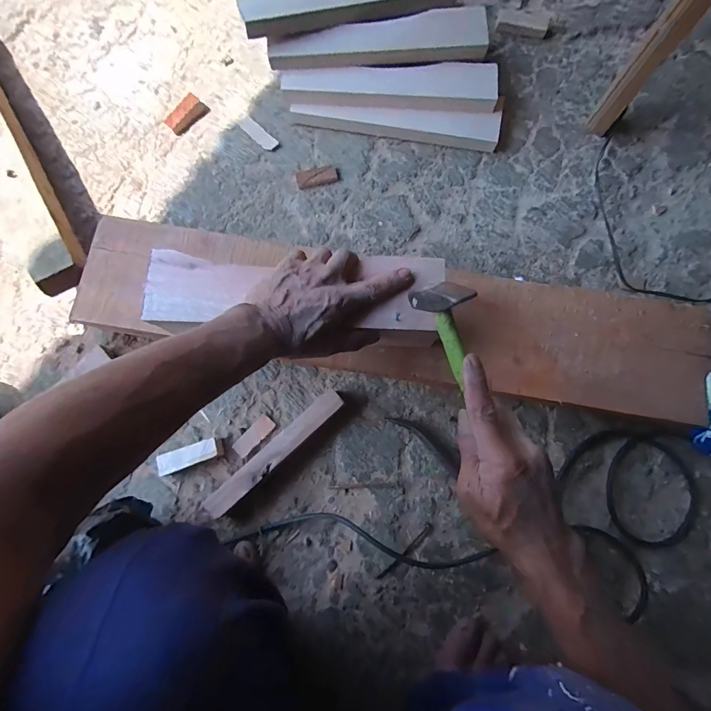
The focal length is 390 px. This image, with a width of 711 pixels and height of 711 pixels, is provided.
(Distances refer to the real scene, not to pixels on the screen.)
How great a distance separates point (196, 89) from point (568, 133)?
611mm

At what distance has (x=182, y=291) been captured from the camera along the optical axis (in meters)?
0.424

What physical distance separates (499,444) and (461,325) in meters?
0.228

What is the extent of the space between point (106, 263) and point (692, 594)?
34.26 inches

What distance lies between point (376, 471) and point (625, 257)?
0.491 meters

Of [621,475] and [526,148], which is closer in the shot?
[621,475]

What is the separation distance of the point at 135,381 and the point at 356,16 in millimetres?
638

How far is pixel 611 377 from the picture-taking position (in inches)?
18.97

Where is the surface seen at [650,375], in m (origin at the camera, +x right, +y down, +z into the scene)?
(0.363, 0.025, 0.479)

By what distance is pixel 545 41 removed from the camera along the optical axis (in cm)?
65.3

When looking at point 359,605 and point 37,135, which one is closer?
point 359,605

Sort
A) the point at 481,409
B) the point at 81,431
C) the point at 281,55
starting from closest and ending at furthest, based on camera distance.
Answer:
the point at 81,431 < the point at 481,409 < the point at 281,55

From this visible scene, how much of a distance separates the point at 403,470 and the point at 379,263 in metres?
0.282

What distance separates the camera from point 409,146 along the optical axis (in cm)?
62.3

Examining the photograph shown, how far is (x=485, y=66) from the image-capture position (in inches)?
23.24

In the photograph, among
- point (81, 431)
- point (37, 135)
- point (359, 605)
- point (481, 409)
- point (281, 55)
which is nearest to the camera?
point (81, 431)

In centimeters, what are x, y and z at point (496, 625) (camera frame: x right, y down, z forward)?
(18.0, 34.5, 49.6)

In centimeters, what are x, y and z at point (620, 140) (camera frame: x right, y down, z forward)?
(42.3, -34.3, 61.9)

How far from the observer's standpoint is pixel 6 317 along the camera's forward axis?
588mm

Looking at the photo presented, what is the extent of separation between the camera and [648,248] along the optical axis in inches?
23.20

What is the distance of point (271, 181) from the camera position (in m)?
0.616

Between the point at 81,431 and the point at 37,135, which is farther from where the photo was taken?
the point at 37,135

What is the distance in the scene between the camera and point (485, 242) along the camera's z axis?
1.940 ft
